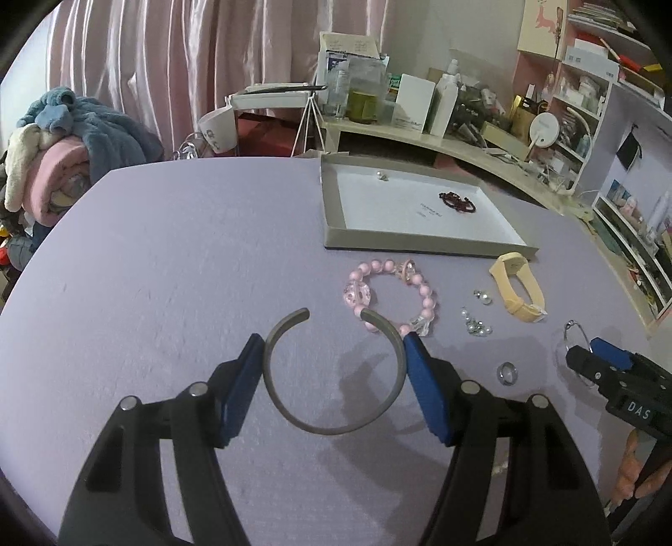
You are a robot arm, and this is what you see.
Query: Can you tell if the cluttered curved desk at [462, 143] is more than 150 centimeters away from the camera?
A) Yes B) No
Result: B)
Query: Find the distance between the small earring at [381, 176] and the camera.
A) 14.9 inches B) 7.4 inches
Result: A)
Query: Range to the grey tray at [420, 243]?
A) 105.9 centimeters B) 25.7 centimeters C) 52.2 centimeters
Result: B)
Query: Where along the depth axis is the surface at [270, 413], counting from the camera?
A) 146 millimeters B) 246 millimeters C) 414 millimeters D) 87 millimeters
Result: A)
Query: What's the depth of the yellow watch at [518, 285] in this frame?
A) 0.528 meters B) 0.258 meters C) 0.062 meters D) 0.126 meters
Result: B)
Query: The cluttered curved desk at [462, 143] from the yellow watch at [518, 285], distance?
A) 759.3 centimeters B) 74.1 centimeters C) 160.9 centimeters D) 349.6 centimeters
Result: B)
